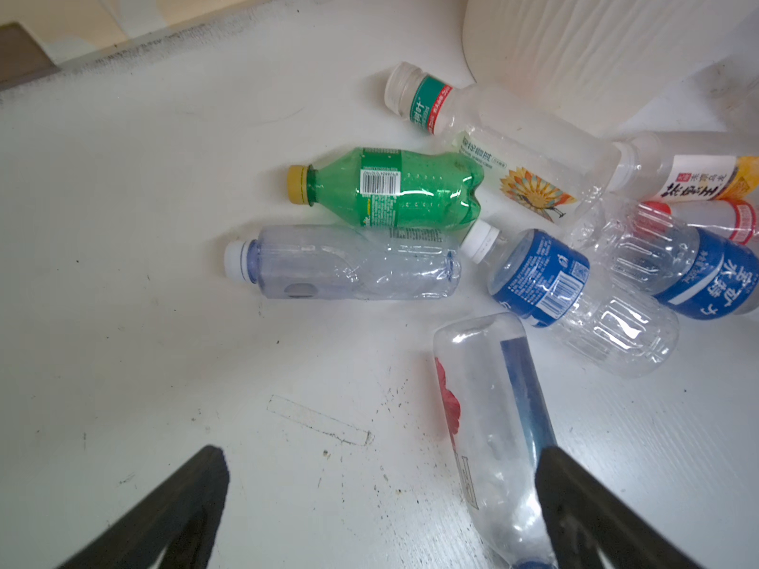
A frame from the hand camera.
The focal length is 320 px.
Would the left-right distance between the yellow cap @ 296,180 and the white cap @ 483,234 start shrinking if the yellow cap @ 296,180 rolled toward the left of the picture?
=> No
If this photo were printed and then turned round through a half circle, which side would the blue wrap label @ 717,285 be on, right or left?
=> Left
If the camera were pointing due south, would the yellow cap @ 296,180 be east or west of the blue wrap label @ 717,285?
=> East
